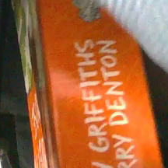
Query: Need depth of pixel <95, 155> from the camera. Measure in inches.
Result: About 3.0 in from the camera.
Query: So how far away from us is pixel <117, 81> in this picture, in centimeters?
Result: Close to 8.0 cm.
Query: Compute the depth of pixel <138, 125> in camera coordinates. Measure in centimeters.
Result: That's 7.9 cm.
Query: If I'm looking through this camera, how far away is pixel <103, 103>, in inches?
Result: Looks like 3.1 in.
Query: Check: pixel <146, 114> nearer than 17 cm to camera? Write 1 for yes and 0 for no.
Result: 1
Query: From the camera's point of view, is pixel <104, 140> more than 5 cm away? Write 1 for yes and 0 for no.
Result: 1
